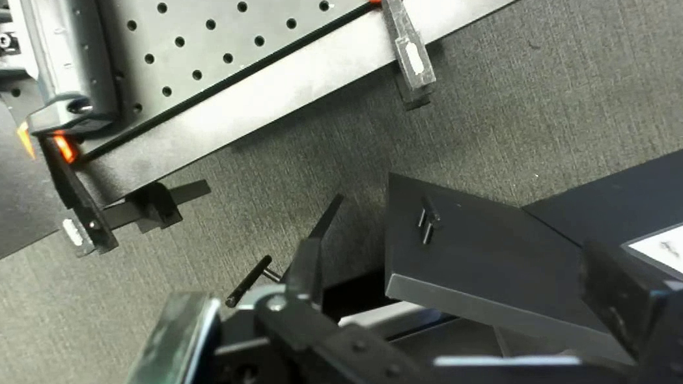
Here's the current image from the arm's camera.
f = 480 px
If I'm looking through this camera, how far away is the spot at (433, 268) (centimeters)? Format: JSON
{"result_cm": 46.6}
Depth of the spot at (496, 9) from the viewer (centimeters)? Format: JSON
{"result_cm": 33.8}
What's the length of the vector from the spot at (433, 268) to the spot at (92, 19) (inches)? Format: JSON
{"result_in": 13.7}
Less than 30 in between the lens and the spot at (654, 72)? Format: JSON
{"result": false}
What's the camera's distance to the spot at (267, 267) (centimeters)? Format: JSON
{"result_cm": 125.3}
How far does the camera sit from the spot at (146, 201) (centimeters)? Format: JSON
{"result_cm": 43.9}
